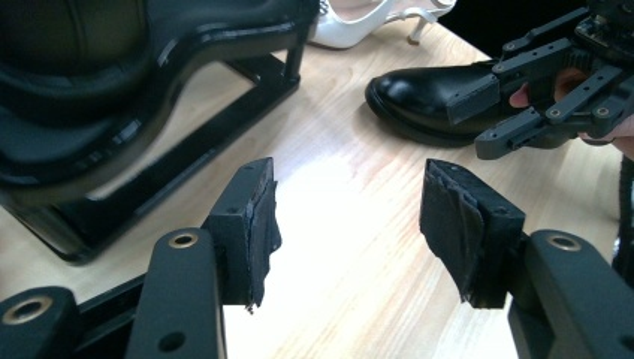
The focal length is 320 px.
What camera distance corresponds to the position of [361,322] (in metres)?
0.244

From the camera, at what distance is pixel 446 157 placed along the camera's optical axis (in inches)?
14.04

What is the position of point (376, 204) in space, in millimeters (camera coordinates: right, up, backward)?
(57, -24, -303)

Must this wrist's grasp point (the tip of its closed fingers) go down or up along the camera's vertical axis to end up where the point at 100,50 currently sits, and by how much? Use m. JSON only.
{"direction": "up", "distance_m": 0.060}

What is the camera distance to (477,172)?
1.169ft

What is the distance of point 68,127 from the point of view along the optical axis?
15.3 centimetres

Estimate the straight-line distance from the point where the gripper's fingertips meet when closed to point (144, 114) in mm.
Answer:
123

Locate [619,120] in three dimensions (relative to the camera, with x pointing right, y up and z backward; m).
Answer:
(0.179, 0.034, -0.189)

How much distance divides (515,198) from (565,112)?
17.9 cm

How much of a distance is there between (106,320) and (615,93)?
0.268 metres

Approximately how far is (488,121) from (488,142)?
155 mm

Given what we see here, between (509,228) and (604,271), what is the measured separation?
1.7 cm

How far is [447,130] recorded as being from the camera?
34.5cm

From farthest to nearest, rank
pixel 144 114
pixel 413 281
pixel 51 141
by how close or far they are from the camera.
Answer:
pixel 413 281, pixel 144 114, pixel 51 141

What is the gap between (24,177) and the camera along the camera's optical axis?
14.1cm

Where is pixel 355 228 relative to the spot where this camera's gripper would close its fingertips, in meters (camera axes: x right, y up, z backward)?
(0.024, -0.037, -0.173)

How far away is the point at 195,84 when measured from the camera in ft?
1.080

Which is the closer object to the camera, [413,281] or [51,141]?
[51,141]

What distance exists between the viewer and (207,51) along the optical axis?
210 mm

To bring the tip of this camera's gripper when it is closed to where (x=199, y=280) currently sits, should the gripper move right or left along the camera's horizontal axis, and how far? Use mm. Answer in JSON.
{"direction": "left", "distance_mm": 32}

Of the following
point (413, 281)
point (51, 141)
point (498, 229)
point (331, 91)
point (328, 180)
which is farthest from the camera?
point (331, 91)

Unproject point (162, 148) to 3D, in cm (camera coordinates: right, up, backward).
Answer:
(-13.4, 2.6, -28.3)

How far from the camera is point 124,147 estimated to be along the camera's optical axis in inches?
6.42

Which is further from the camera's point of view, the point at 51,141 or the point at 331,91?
the point at 331,91

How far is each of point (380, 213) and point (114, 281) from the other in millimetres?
217

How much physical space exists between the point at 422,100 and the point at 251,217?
0.290 metres

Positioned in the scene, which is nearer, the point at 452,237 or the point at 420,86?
the point at 452,237
